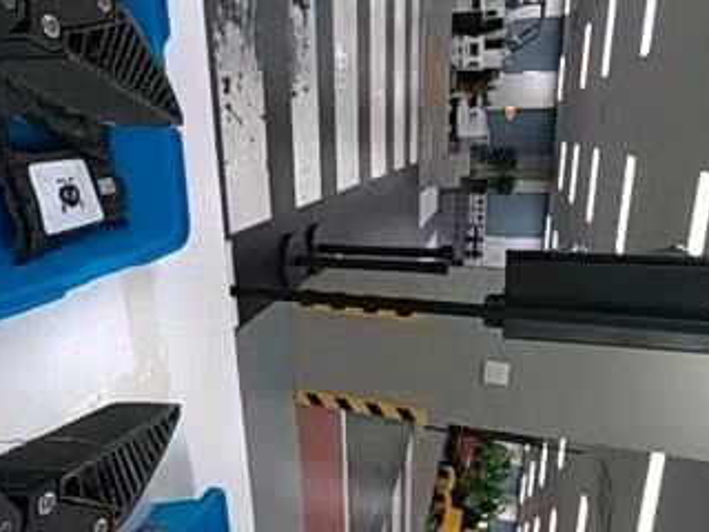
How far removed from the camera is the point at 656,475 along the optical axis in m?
4.329

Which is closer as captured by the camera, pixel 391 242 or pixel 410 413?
pixel 410 413

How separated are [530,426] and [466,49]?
295.35 inches

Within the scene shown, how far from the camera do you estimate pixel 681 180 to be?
4224mm

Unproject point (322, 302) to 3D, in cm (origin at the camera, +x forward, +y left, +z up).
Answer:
(185.5, 12.4, -14.1)

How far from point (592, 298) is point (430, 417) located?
54.29 inches

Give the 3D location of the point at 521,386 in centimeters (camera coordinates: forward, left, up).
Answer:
(251.5, -87.8, -63.5)

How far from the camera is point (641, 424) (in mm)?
2376

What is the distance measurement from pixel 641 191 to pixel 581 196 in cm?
306.3

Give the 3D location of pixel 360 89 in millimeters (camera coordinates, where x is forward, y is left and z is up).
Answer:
(3778, -44, 1395)

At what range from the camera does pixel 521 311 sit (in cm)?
166.3

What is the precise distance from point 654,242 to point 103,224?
5.375 m

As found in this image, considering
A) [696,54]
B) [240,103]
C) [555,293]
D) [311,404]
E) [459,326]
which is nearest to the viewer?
[555,293]

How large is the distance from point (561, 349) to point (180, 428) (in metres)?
2.192

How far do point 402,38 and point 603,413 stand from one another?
413.5cm

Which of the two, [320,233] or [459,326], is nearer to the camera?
[459,326]

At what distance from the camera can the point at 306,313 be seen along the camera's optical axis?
2790 mm

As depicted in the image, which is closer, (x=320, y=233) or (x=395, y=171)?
(x=320, y=233)

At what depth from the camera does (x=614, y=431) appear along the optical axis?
95.58 inches

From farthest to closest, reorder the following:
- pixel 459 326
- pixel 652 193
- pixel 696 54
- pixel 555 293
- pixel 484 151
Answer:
pixel 484 151 → pixel 652 193 → pixel 696 54 → pixel 459 326 → pixel 555 293

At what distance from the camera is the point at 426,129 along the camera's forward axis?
6.839 m

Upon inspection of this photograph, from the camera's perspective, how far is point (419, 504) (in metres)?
8.085

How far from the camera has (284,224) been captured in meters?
2.665
